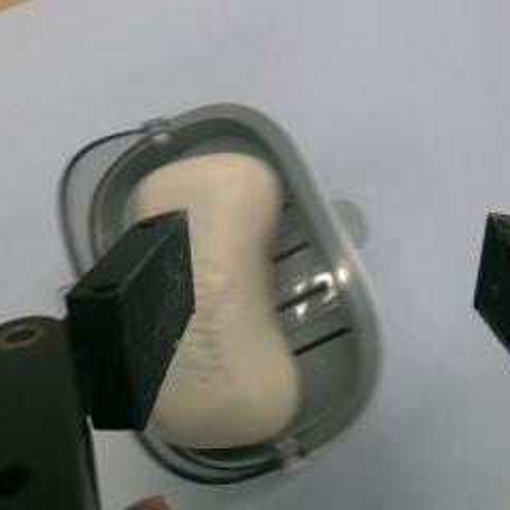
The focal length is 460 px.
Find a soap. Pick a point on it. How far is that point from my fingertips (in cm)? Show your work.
Where the fingertips would meet: at (326, 235), depth ≈ 10.8 cm
Soap: at (228, 394), depth ≈ 13.4 cm
Ahead = object depth - fingertip depth = 13.4 - 10.8 = 2.6 cm
Right of the fingertips ≈ -2.7 cm
Down from the fingertips ≈ 4.5 cm
Distance = √(ahead² + right² + down²) = √(2.6² + (-2.7)² + 4.5²) = 5.9 cm
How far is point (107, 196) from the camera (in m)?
0.171
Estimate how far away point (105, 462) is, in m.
0.180
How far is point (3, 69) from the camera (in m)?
0.222
